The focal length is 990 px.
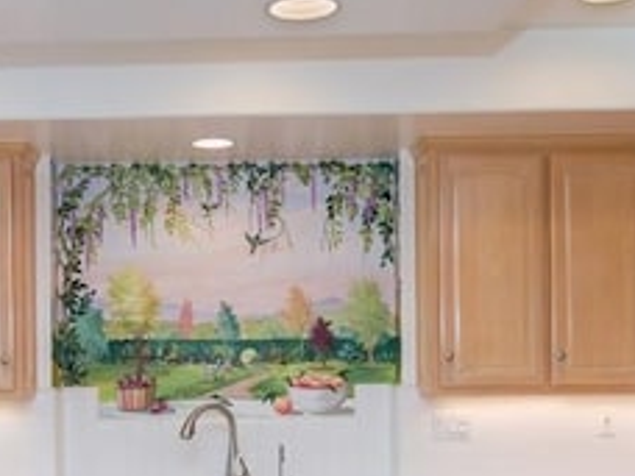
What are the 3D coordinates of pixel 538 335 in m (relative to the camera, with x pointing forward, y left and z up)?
(4.02, -0.86, -0.40)

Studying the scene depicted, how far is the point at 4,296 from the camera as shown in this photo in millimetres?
3867

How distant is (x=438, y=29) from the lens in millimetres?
3081

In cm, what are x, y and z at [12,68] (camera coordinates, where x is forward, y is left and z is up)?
(364, 112, 62)

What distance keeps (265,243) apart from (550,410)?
1.40 meters

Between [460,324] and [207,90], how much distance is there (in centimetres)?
135

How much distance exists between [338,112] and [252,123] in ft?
1.07

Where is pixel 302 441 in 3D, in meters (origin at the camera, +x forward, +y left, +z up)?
(4.21, 0.07, -0.88)

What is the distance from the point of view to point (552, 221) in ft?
13.3

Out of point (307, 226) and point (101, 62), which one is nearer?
point (101, 62)

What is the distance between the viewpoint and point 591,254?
4.06 metres

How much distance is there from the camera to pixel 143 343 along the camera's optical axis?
4198mm

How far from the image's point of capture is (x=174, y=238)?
4.27 metres

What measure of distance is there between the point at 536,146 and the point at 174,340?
5.48ft

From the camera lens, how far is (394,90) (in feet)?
12.1

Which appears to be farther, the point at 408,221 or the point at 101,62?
the point at 408,221

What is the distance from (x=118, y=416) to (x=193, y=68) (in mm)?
1512

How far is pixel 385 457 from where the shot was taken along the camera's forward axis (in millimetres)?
4240

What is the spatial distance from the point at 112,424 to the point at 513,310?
68.0 inches

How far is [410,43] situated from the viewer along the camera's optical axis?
3599mm
